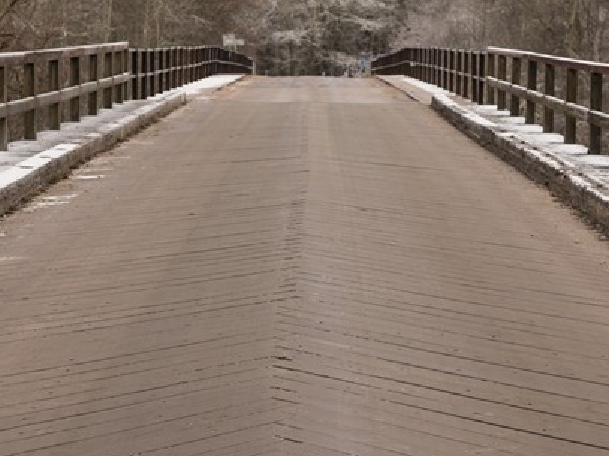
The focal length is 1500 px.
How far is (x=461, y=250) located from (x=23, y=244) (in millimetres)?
3041

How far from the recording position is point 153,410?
19.1 feet

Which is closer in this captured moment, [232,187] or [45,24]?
[232,187]

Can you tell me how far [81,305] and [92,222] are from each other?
3.51 m

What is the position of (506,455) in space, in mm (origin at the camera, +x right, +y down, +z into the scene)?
(708, 797, 5278)

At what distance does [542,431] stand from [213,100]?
25.9 meters

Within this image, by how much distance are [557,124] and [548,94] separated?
99.1 feet

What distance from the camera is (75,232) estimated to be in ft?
36.1

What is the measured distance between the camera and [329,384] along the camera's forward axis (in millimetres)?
6110

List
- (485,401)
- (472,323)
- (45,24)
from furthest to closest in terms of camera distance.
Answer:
(45,24)
(472,323)
(485,401)

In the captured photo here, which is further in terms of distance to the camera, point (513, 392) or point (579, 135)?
point (579, 135)

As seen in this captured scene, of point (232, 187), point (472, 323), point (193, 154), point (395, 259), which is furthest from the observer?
point (193, 154)

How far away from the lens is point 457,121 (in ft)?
75.8

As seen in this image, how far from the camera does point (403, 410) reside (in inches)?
228

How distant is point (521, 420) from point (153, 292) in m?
3.14

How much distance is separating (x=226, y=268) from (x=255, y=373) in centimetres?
273

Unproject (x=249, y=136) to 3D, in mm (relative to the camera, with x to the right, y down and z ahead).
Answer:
(-733, -1209, 19876)

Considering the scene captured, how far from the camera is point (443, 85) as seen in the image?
112 ft

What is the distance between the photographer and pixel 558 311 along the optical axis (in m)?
8.05

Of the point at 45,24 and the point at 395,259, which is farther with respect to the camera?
the point at 45,24

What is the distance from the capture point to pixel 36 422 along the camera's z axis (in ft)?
18.9

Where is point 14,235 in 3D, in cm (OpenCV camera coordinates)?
(-210, 5, 1092)

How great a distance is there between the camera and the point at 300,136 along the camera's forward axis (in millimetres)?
19492
